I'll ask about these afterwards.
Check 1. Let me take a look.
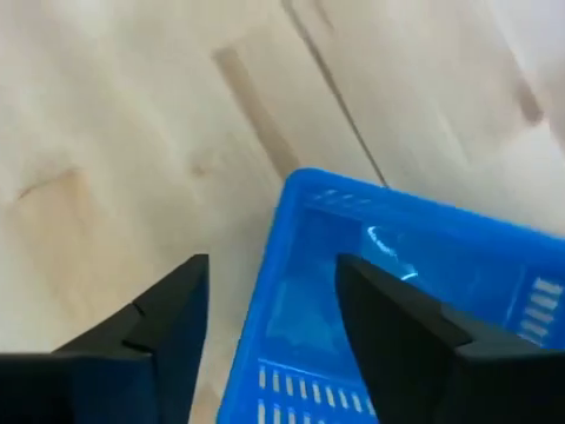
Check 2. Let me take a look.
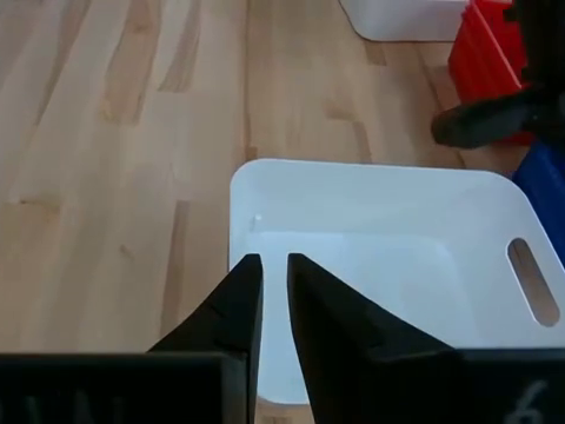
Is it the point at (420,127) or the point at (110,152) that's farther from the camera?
the point at (420,127)
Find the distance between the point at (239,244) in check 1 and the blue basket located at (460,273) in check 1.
11.1 cm
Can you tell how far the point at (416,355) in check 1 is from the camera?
6.9 cm
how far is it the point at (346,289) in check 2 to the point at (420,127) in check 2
35.8 cm
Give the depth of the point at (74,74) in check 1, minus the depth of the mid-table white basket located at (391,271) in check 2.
-12.3 cm
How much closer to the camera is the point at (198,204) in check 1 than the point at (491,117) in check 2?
4.1 cm
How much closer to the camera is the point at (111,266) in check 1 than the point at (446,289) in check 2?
11.5 cm
